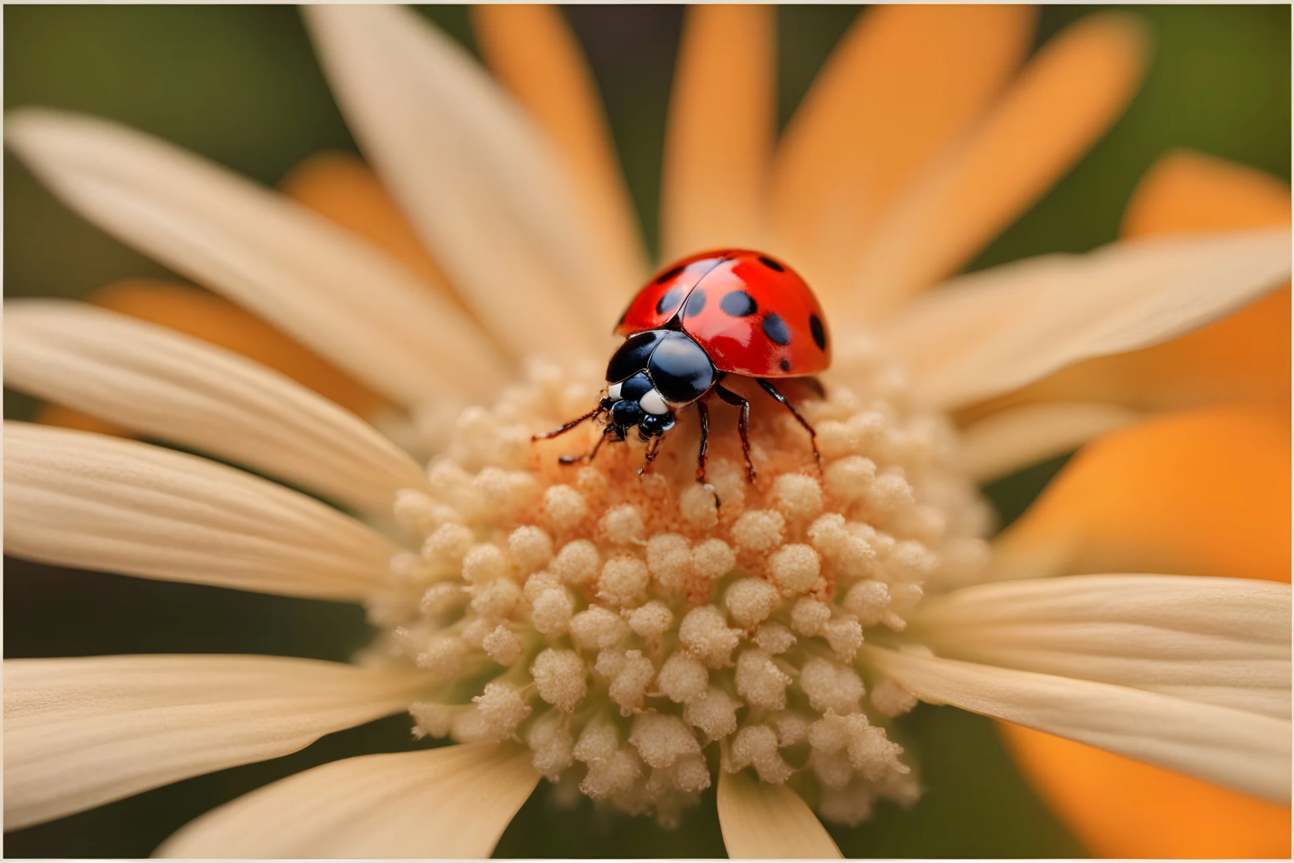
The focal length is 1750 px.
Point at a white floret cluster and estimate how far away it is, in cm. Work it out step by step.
Pixel: (679, 591)
Endpoints: (374, 617), (980, 566)
Span in pixels = √((980 − 374)² + (617 − 566)²) = 608 px
True span ≈ 1.6 cm
Distance from the camera = focal length × true span ÷ span in pixels = 1750 × 1.6 ÷ 608 = 4.6 cm
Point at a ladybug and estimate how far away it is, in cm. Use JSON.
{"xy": [708, 347], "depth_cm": 4.5}
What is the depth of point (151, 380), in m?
0.048
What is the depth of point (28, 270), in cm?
6.4
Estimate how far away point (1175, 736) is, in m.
0.039
